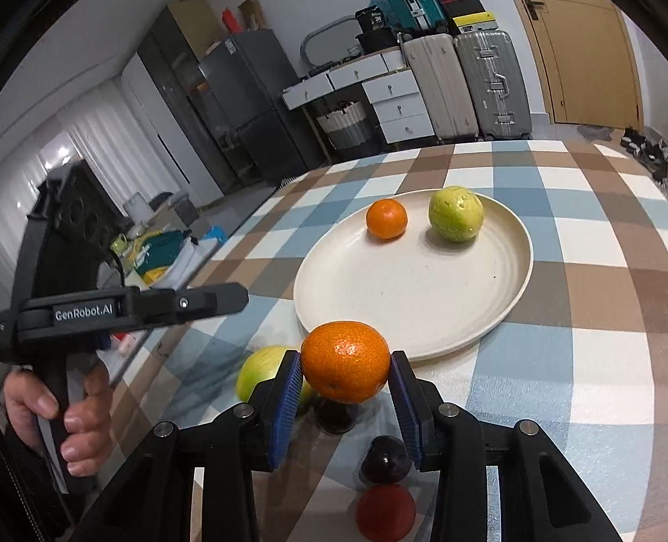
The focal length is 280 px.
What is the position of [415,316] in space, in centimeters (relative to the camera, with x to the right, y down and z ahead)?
(5.8, 3.2, 18.9)

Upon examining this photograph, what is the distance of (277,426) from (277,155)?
238.6cm

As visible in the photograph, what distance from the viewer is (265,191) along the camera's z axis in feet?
8.12

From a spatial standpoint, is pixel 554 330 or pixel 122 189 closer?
pixel 554 330

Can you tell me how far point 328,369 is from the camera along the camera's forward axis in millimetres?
106

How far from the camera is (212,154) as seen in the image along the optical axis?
2.58 m

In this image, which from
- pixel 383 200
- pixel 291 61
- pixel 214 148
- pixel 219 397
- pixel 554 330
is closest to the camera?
pixel 554 330

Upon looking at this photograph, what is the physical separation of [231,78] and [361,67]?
3.520 feet

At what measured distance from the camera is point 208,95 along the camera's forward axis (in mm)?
2012

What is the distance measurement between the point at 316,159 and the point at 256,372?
89.52 inches

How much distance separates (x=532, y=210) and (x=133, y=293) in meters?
0.32

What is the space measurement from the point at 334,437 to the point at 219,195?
10.987ft

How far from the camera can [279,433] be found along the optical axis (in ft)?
0.24

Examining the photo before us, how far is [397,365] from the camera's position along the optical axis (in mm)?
103

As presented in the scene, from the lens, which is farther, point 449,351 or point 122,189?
point 122,189

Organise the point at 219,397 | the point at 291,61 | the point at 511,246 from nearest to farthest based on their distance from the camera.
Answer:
the point at 511,246
the point at 219,397
the point at 291,61

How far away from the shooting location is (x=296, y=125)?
6.531 feet

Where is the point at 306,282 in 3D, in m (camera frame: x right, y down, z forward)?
(-0.025, 0.010, 0.245)

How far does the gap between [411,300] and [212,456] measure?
0.17 m

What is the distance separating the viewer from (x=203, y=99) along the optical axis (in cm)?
206.3

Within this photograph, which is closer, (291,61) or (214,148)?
(291,61)

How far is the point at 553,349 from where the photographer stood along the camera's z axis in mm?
123

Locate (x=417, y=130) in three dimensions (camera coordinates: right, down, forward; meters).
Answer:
(0.535, -0.929, 1.580)
